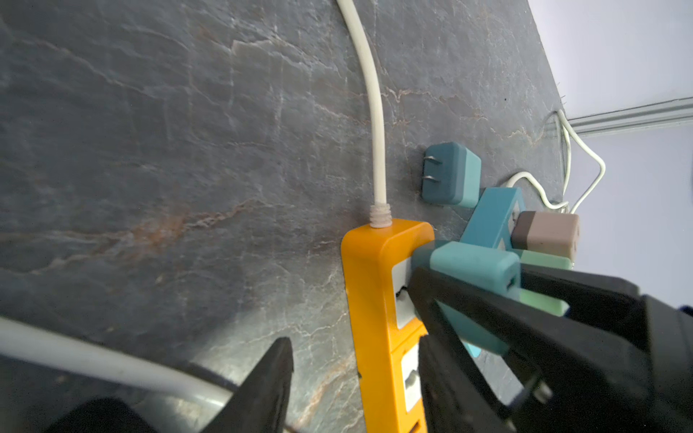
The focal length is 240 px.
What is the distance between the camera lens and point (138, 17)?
0.082 meters

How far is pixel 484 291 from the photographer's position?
103 millimetres

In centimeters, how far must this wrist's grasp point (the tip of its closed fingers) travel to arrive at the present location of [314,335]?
4.5

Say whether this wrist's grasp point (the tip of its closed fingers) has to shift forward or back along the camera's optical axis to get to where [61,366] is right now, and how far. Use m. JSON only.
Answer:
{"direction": "back", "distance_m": 0.024}

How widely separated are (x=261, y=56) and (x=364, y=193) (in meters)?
0.084

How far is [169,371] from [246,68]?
114 mm

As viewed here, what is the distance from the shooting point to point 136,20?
0.268ft

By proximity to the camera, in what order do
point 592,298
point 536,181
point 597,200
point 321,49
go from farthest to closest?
point 597,200 > point 536,181 > point 321,49 > point 592,298

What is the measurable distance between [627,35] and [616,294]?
1.698ft

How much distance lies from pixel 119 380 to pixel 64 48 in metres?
0.096

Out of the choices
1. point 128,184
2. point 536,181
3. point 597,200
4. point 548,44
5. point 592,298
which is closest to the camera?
point 128,184

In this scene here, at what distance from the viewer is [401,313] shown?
13.2cm

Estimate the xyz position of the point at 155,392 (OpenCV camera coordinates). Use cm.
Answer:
(-7.2, 6.2, 8.9)

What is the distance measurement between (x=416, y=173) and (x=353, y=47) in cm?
9.0

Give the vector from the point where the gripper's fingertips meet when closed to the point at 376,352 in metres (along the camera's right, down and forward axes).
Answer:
(0.015, 0.023, 0.043)

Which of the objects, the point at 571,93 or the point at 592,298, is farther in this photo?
the point at 571,93

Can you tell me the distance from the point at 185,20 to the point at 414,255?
0.137 metres

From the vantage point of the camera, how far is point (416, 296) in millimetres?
126

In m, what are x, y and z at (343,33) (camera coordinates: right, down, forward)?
(-0.004, -0.094, 0.136)

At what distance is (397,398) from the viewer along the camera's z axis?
13.4 cm

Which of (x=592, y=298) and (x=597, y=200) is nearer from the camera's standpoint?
(x=592, y=298)

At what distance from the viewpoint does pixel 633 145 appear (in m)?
0.531

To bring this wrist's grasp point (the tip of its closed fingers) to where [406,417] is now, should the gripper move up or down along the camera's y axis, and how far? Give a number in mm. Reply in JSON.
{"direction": "down", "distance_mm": 59}

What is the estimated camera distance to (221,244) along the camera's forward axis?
0.101 m

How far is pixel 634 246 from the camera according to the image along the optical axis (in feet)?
1.645

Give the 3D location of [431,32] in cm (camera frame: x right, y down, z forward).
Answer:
(6.3, -13.2, 19.0)
